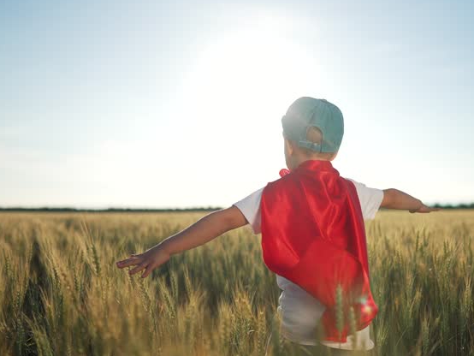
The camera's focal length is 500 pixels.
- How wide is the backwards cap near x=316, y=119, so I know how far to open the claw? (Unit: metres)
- About 0.17 m
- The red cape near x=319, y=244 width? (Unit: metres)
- About 0.27 m
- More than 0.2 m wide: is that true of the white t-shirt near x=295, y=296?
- Yes
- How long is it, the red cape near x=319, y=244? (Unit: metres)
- About 0.44 m
